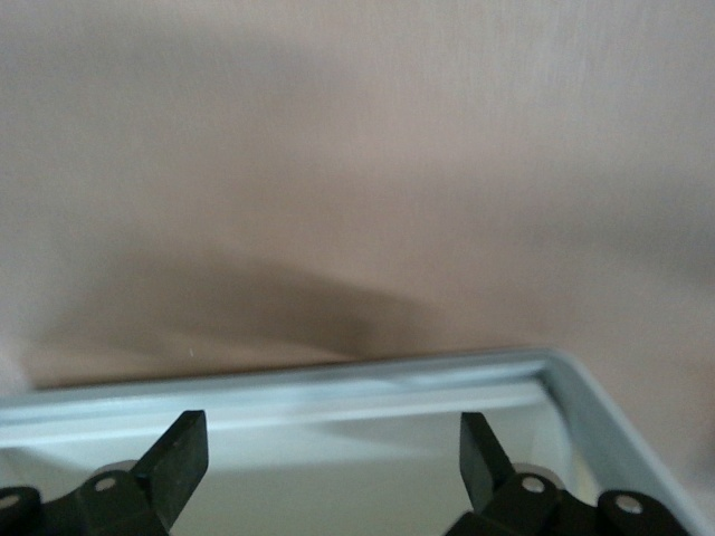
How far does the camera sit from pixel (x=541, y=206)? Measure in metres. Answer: Somewhere near 0.169 metres.
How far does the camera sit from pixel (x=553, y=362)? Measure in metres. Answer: Somewhere near 0.189 metres.
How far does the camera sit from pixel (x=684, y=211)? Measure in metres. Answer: Somewhere near 0.170 metres.
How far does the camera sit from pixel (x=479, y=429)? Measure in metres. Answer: Somewhere near 0.134 metres.
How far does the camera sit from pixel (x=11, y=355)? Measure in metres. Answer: Somewhere near 0.202 metres.
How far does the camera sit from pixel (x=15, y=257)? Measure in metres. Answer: Somewhere near 0.179 metres.
